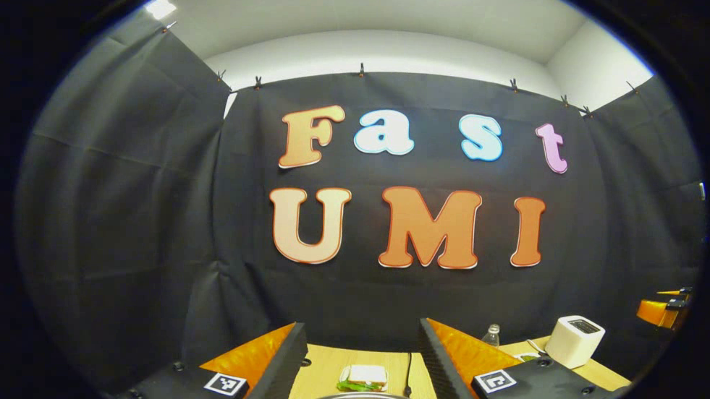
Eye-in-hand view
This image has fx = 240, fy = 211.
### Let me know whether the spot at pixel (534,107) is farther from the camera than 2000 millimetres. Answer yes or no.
No

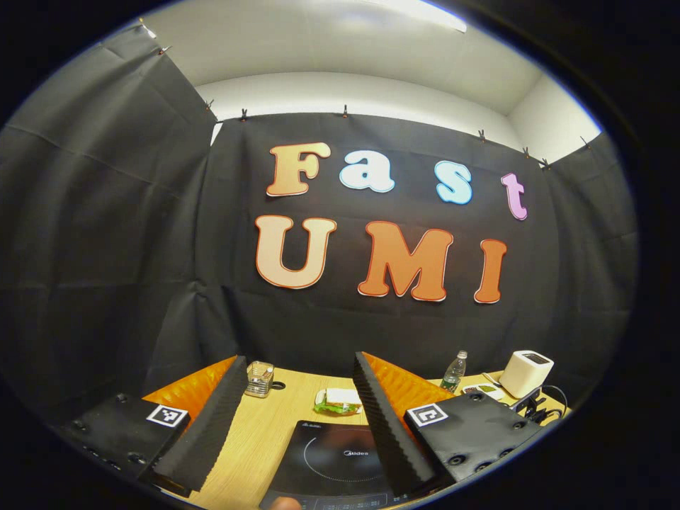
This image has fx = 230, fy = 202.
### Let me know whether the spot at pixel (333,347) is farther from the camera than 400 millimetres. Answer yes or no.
Yes

